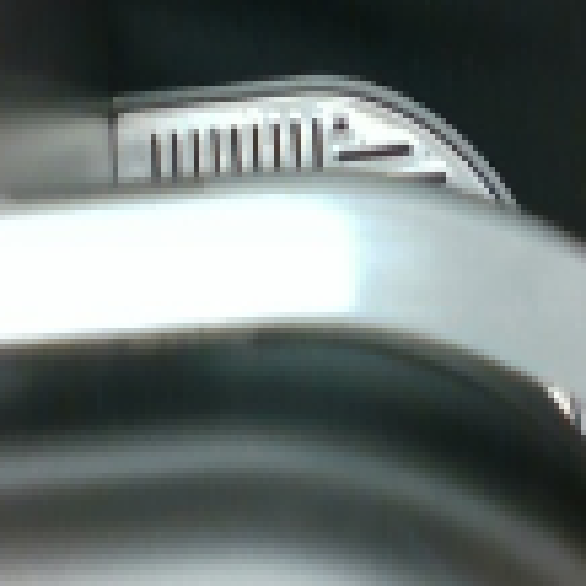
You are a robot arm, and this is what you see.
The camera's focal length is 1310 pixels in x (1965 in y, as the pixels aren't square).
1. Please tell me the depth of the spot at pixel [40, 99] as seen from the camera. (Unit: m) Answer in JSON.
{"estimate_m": 0.295}
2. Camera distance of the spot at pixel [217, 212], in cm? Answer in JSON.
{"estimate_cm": 9.9}
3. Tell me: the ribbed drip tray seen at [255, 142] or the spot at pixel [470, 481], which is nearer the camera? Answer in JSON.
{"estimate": "spot at pixel [470, 481]"}
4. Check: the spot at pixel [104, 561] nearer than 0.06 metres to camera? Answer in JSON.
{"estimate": false}
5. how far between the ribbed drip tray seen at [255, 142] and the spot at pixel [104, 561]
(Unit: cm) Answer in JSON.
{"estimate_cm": 28.2}
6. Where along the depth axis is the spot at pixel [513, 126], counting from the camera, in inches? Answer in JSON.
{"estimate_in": 15.2}
